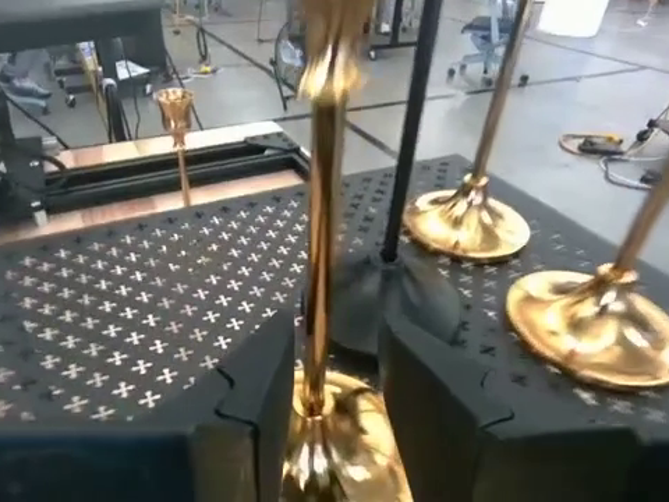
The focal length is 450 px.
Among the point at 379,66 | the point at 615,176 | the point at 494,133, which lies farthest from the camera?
the point at 379,66

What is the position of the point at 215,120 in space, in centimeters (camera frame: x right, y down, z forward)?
(-73.9, -80.5, 274.9)

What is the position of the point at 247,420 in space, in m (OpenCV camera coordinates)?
(-0.011, 0.022, 0.058)

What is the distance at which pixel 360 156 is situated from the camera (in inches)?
98.85

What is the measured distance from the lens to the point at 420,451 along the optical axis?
7.9 centimetres

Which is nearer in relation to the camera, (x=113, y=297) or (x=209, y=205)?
(x=113, y=297)

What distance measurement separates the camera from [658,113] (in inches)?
134.57

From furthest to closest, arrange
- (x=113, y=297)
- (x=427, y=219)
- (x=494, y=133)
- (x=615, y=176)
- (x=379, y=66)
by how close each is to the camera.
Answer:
1. (x=379, y=66)
2. (x=615, y=176)
3. (x=427, y=219)
4. (x=494, y=133)
5. (x=113, y=297)

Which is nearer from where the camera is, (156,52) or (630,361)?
(630,361)

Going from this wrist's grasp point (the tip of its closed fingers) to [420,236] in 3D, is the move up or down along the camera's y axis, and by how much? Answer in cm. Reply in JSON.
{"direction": "up", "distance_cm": 2.6}

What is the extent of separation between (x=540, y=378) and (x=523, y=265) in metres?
0.069

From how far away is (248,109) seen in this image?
2.924 metres

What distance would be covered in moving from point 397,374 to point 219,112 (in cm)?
300.5

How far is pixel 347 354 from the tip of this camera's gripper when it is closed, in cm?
6.1

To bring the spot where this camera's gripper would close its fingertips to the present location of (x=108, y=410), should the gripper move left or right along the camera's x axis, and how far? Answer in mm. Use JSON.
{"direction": "left", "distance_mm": 76}

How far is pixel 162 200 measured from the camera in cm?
50.7

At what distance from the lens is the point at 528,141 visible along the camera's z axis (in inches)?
113.70

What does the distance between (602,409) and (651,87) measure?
184.52 inches

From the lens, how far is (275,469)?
0.257 feet

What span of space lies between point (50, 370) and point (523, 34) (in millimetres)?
229

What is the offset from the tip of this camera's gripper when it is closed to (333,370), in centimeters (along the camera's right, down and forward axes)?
(-0.1, 2.4, 5.4)

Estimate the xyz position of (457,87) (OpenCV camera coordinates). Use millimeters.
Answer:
(967, -1298, 3687)

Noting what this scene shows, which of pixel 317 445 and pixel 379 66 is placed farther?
pixel 379 66

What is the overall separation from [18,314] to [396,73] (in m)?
3.919

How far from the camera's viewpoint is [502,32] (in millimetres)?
3603

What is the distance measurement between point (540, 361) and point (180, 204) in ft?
1.396

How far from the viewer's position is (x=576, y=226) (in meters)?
0.261
